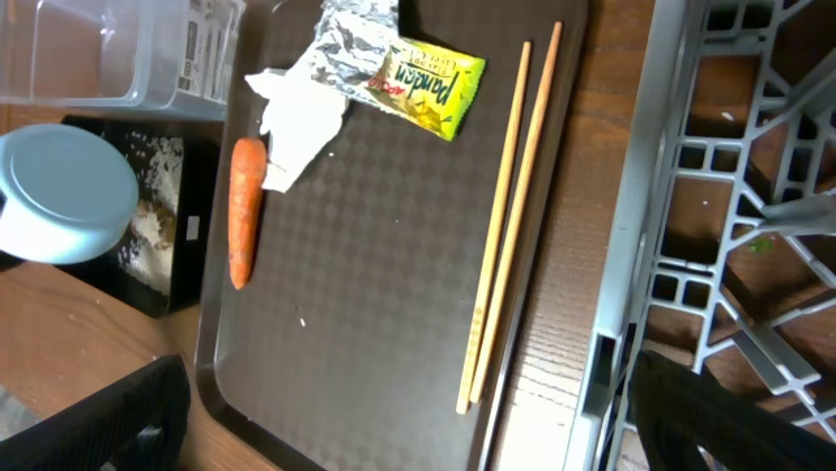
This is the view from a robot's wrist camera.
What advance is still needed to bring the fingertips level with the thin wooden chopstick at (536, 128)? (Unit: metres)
0.186 metres.
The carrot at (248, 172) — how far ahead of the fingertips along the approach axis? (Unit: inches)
10.9 inches.
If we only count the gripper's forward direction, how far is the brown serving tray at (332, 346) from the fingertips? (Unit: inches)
7.9 inches.
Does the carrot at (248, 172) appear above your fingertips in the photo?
Yes.
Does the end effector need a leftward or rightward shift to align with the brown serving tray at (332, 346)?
Left.
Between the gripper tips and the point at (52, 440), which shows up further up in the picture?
The gripper tips.
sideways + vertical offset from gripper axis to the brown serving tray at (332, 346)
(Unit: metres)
Left: 0.067 metres / down: 0.153 metres.
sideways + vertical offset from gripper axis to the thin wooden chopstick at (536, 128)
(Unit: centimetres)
Right: 7.2 centimetres / up: 2.3 centimetres.
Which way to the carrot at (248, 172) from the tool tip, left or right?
Left.
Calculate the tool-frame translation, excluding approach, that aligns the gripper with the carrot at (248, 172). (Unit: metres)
Left: 0.143 metres / down: 0.031 metres.
